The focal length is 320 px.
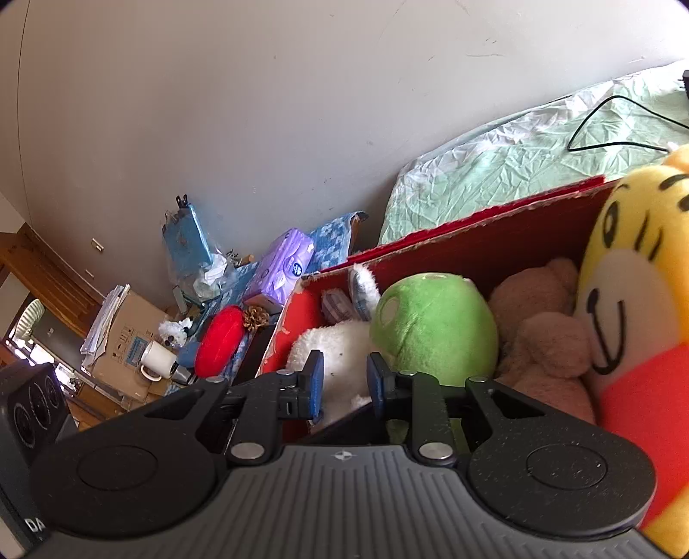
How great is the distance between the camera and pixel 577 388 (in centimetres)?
10.1

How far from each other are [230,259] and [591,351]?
92.0 cm

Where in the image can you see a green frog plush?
(435, 326)

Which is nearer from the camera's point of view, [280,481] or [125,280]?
[280,481]

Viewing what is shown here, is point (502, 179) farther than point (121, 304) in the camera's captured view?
No

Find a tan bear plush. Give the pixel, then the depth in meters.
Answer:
[543, 339], 0.121 meters

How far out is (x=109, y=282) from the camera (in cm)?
160.7

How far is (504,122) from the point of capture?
1.460ft

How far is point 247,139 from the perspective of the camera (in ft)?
2.112

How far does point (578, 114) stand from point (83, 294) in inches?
100.77

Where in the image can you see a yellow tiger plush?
(624,275)

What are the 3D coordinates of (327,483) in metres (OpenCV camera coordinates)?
(-0.003, 0.036, 0.049)

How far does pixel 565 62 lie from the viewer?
0.336 m

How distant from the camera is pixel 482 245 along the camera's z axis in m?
0.177

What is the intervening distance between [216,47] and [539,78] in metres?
0.596

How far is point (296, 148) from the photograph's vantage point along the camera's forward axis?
25.12 inches

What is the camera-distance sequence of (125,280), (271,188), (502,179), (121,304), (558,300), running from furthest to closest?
(125,280) → (121,304) → (271,188) → (502,179) → (558,300)

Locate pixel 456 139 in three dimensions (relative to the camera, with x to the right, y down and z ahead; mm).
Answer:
(195, -244, 499)

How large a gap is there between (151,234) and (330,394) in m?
1.141

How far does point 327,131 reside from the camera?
0.589 metres
